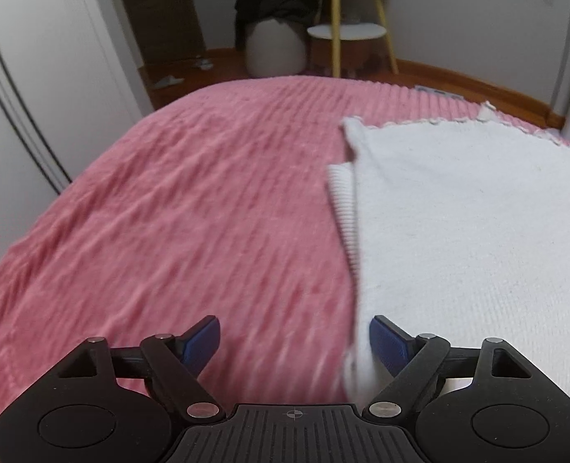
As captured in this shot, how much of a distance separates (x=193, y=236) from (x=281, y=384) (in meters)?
0.14

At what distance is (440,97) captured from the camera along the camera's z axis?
13.58 inches

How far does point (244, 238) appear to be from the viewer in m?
0.25

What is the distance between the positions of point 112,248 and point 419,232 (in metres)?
0.27

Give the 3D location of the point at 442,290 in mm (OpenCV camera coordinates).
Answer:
(103, 38, 182)

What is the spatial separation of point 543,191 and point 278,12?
1.51m

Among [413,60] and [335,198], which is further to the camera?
[413,60]

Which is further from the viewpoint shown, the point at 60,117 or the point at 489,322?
the point at 60,117

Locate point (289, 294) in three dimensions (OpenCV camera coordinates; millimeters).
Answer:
(3, 44, 212)

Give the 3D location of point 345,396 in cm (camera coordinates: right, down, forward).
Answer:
(3.6, 9.7, 16.3)

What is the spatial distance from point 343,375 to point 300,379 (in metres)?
0.03

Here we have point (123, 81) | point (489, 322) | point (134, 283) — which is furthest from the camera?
point (123, 81)

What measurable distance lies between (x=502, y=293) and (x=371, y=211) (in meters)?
0.12

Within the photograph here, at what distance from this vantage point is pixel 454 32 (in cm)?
117.7

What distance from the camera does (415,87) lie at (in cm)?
138.1

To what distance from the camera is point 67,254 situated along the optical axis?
0.27m

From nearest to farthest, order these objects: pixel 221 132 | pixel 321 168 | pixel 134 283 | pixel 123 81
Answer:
pixel 134 283 → pixel 321 168 → pixel 221 132 → pixel 123 81

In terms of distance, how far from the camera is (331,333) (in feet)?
0.62

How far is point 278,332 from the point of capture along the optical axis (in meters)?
0.20

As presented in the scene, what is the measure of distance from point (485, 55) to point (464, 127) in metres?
1.48

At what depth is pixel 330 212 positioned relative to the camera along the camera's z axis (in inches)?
9.90

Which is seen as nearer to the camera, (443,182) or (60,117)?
(443,182)

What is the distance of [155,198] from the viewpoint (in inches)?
11.53
